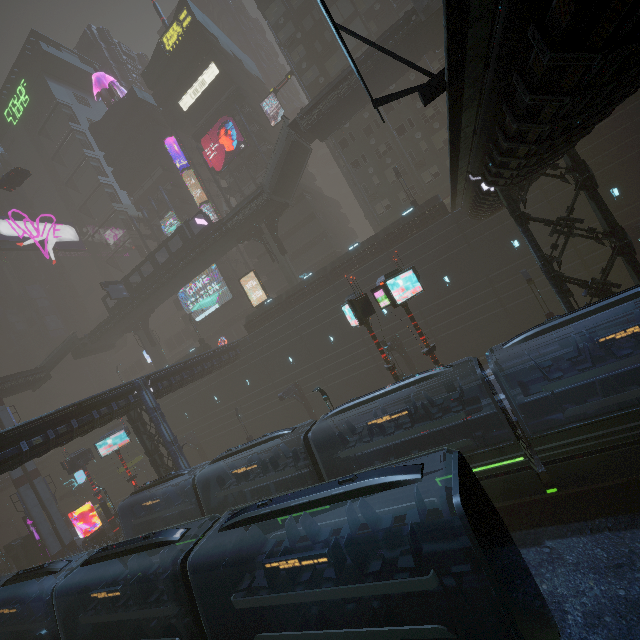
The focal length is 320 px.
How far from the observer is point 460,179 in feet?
55.0

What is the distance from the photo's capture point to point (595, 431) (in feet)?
33.4

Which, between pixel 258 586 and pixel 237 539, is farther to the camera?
pixel 237 539

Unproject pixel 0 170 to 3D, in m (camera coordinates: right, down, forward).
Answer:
(-75.07, -35.13, 75.19)

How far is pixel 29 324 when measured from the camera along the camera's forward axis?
240 ft

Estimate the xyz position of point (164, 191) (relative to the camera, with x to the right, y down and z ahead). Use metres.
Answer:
(-24.04, -19.86, 49.47)

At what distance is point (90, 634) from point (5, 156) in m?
106

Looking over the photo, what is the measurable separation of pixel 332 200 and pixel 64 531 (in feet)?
183

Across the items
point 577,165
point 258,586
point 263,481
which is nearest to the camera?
point 258,586

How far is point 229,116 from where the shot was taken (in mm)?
42062

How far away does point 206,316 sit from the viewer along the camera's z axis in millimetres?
51281

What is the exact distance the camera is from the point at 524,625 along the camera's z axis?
563 cm

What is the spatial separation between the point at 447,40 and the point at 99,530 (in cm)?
4581

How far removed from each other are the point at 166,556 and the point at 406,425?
1018cm

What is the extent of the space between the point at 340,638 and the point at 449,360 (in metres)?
24.5

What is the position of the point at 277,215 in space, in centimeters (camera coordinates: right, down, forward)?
(-484, -1189, 3641)

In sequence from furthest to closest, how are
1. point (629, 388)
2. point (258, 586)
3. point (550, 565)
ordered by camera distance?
point (629, 388) > point (550, 565) > point (258, 586)

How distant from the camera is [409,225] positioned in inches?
1108

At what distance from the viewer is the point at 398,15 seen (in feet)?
110

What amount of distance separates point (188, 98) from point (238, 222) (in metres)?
24.9

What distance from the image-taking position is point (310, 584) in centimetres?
788

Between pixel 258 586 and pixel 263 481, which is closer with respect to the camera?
pixel 258 586
